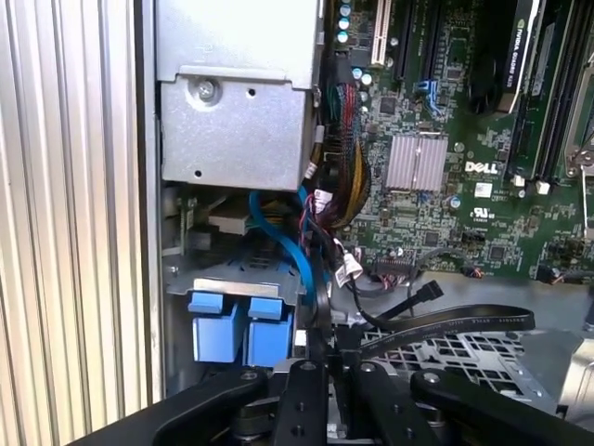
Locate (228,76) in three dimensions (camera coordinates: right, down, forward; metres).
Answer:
(-0.029, -0.063, 0.153)

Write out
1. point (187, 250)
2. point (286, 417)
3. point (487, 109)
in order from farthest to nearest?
point (487, 109) → point (187, 250) → point (286, 417)

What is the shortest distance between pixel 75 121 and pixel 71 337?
220 mm

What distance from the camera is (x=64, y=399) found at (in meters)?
0.40

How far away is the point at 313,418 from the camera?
0.09 metres

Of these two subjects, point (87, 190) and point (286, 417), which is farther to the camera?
point (87, 190)

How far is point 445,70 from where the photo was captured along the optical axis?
0.28 m

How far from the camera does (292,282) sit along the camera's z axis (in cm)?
21.0

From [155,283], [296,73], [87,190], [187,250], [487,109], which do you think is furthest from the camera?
[87,190]

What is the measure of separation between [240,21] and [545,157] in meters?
0.26

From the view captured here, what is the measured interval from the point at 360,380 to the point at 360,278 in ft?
0.72

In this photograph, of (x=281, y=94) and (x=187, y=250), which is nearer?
(x=281, y=94)

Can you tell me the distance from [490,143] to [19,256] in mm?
448

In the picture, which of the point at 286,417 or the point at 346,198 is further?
the point at 346,198

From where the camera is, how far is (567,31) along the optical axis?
0.26 meters

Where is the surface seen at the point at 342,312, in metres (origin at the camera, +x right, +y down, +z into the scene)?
(0.043, 0.081, 0.347)

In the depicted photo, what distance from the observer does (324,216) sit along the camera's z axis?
0.26 m

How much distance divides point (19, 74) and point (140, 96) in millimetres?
261

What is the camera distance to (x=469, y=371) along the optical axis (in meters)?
0.28

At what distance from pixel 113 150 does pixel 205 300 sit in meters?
0.22

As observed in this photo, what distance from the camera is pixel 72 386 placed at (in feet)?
1.29

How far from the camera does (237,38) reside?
0.15m

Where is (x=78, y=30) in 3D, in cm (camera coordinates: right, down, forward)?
(-18.7, -16.8, 30.9)
